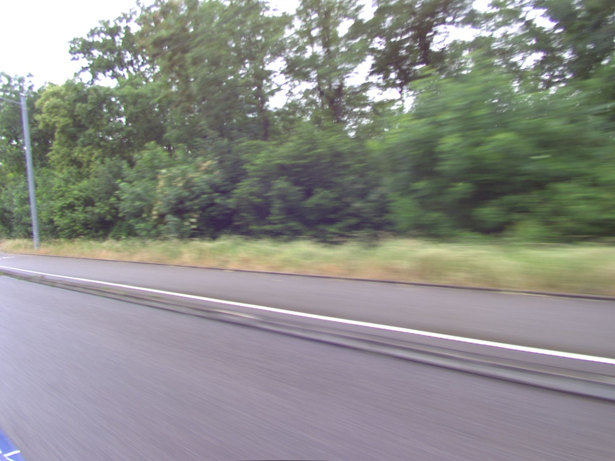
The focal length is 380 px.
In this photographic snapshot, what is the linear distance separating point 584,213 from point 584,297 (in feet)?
9.69

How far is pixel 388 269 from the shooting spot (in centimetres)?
802

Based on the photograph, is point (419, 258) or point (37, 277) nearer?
point (419, 258)

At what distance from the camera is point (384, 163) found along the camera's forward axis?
42.5 feet

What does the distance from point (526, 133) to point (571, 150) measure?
8.40 feet

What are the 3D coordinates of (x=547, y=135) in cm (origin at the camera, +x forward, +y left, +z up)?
(936, -563, 218)

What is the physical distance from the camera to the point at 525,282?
656 cm

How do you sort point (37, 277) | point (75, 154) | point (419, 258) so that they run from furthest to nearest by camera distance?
point (75, 154) > point (37, 277) > point (419, 258)

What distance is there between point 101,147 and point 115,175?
4354 mm

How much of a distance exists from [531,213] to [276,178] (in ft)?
23.9

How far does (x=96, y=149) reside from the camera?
77.4ft

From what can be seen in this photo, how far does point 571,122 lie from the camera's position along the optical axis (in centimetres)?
894

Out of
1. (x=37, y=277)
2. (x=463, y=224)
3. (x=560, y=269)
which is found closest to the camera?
(x=560, y=269)

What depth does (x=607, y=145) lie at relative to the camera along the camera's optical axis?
32.1 ft

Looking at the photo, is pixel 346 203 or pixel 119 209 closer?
pixel 346 203

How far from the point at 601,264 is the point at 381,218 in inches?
254

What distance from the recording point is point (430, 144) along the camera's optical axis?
31.7 ft

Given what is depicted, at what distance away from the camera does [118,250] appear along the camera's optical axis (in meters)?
15.2

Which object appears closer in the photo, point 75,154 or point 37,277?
point 37,277

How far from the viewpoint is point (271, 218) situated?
1215 cm

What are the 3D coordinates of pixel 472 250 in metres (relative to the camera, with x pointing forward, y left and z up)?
(7.44, -3.10, -0.37)

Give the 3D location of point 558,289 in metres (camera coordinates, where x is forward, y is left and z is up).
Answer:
(6.33, -3.96, -0.90)

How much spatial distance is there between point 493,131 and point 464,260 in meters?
3.90
